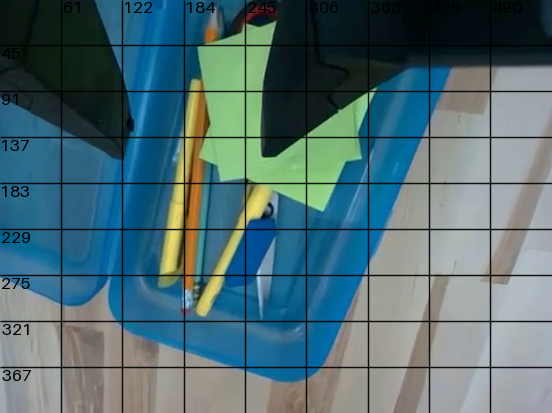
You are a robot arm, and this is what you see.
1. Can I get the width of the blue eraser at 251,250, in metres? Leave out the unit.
0.019
